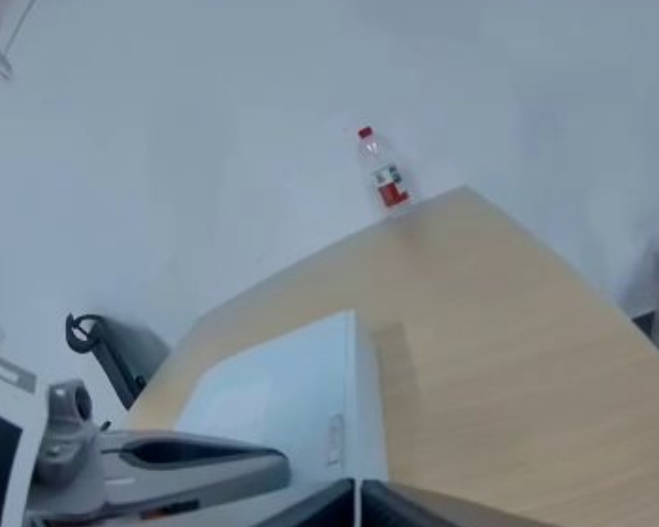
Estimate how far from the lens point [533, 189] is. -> around 0.66 meters
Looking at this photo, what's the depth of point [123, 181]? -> around 0.84 meters
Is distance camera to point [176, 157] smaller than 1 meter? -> yes
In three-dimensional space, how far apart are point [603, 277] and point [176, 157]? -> around 1.34 meters
